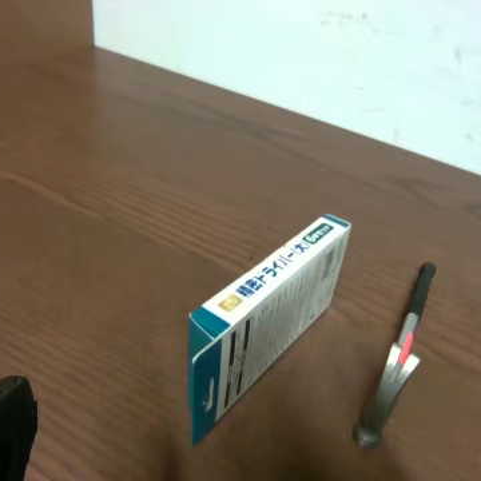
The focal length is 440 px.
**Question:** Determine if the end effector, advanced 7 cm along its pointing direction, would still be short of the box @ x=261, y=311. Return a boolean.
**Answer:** True

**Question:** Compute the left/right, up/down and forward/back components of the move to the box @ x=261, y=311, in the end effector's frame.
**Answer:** Left: 1.0 cm, down: 6.2 cm, forward: 11.9 cm

